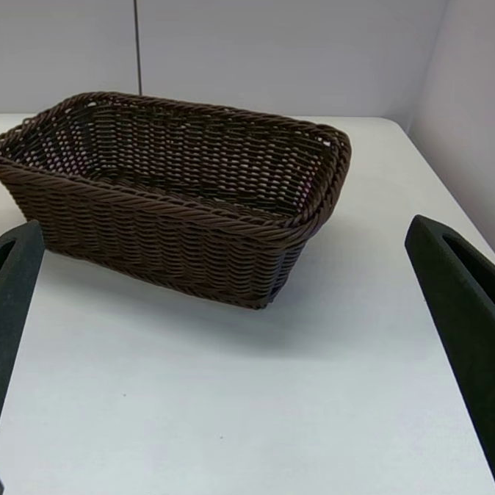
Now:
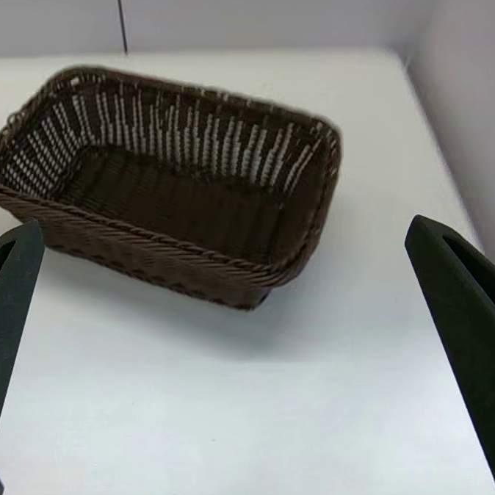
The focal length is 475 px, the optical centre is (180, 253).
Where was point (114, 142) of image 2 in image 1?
[125, 165]
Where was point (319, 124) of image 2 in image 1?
[325, 128]
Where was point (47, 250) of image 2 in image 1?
[47, 252]
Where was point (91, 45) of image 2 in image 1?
hidden
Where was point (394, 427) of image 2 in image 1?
[434, 428]
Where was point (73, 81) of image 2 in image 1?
[89, 104]
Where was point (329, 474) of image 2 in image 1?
[360, 476]
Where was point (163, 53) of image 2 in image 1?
hidden
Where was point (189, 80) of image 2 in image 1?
hidden
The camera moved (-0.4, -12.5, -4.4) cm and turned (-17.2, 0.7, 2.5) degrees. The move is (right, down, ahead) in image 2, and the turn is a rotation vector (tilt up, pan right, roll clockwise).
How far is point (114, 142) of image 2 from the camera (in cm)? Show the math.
Same point in image 1: (125, 165)
Lens distortion: small
Corrected for the turn = (125, 165) rotated by (17.2, -0.7, -2.5) degrees = (105, 6)
Parallax in y = 6 - 142 = -136 px
Pixels from centre = 6 - 253 = -247 px
Depth = (focal length * move down - pixels from centre * move ahead) / parallax = (475 * (-12.5) - (-247) * (-4.4)) / (-136) = (-5937.5 - 1086.8) / (-136) = -7024.3 / (-136) = 51.6 cm
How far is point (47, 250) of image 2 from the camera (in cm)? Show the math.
Same point in image 1: (47, 252)
Lens distortion: small
Corrected for the turn = (47, 252) rotated by (17.2, -0.7, -2.5) degrees = (31, 111)
Parallax in y = 111 - 250 = -139 px
Pixels from centre = 111 - 253 = -142 px
Depth = (focal length * move down - pixels from centre * move ahead) / parallax = (475 * (-12.5) - (-142) * (-4.4)) / (-139) = (-5937.5 - 624.8) / (-139) = -6562.3 / (-139) = 47.2 cm
